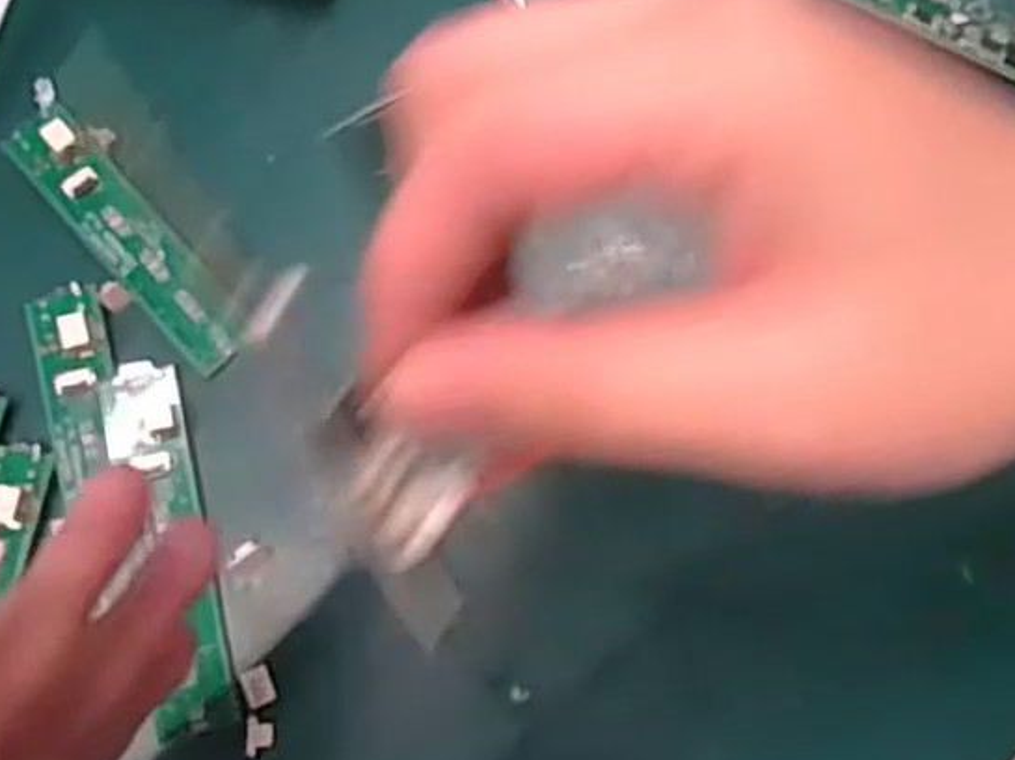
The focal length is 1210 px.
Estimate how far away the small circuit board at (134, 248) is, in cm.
30.6
